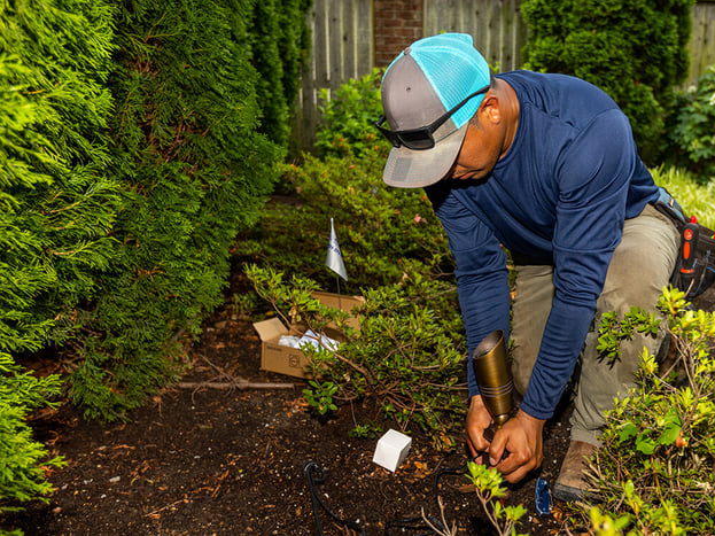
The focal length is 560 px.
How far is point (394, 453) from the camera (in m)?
2.234
